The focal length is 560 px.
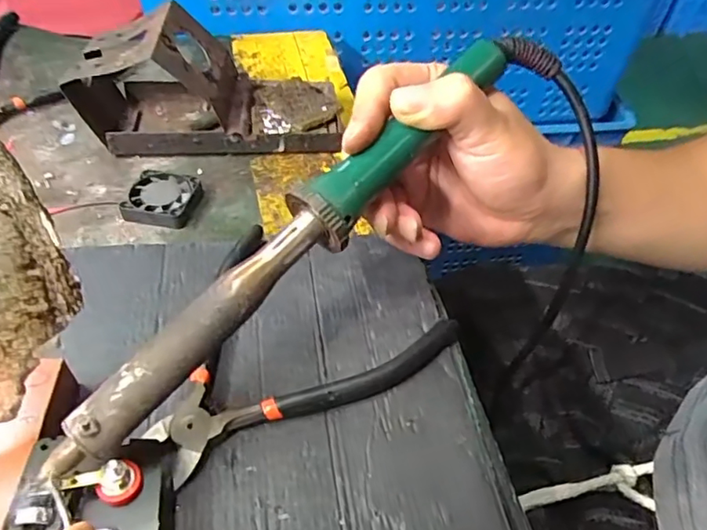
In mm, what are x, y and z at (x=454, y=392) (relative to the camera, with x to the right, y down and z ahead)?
(49, 62, 276)

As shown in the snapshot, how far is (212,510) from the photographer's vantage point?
0.231m

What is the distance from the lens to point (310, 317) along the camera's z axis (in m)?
0.302

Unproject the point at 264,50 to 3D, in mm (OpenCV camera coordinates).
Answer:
(-80, -193, 508)

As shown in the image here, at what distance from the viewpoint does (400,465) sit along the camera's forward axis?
9.75 inches

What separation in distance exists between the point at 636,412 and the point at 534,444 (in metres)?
0.077

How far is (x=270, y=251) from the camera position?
229mm

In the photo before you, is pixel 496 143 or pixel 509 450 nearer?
pixel 496 143

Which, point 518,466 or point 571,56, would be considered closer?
point 518,466

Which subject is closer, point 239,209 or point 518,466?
point 239,209

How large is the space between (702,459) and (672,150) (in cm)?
18.9

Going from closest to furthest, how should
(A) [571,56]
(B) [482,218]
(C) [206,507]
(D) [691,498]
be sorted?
(C) [206,507], (B) [482,218], (D) [691,498], (A) [571,56]

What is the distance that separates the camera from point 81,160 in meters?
0.386

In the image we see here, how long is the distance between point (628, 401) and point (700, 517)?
10.3 centimetres

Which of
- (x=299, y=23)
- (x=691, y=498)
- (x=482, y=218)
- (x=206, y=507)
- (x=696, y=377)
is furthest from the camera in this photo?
(x=299, y=23)

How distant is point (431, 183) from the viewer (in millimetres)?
304

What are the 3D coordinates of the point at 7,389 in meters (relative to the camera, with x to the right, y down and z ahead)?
(-0.135, 0.048, 0.220)

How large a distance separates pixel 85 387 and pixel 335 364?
0.119m

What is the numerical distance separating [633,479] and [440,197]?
0.222m

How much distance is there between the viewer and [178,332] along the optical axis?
0.213m

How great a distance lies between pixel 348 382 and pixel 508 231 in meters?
0.116

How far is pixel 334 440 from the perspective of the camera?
25.5 centimetres

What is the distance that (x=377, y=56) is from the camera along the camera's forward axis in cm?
60.4
